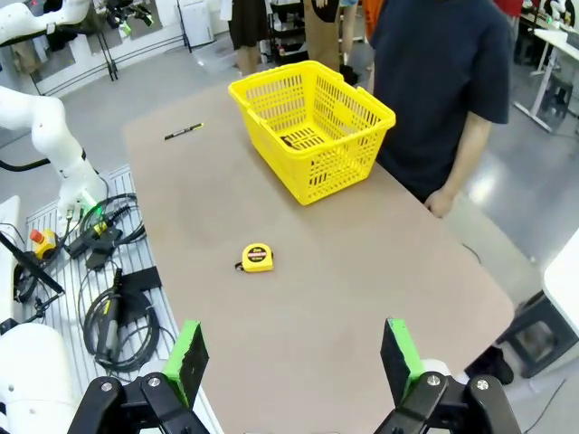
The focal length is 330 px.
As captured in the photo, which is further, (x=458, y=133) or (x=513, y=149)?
(x=513, y=149)

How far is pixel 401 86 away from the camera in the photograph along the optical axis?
30.73 inches

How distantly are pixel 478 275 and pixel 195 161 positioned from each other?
2.484 feet

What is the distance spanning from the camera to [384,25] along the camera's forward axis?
0.740 meters

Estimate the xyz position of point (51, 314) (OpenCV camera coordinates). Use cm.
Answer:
(-69.4, 25.7, 75.2)

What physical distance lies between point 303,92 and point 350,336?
64.5 cm

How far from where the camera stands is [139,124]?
1.027 m

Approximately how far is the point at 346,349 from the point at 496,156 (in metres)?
2.354

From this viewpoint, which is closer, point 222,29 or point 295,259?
point 295,259

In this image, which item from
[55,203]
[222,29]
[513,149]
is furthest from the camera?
[222,29]

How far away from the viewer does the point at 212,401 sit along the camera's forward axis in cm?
49.2

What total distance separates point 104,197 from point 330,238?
78.8cm

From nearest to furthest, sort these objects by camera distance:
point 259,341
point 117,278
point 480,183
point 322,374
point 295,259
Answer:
1. point 322,374
2. point 259,341
3. point 295,259
4. point 117,278
5. point 480,183

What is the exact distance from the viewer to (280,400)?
490mm

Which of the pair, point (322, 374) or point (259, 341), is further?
point (259, 341)

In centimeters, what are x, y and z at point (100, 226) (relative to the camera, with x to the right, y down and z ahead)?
(-58.5, 0.2, 90.3)

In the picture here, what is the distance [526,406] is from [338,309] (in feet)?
4.507

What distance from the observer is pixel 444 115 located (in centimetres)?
74.1

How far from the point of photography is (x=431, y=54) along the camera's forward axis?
65.5 cm

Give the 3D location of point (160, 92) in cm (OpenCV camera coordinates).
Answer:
(-129.3, -133.2, 292.9)

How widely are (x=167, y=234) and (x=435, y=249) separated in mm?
594

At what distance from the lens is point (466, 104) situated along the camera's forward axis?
715 mm

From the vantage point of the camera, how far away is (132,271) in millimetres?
832
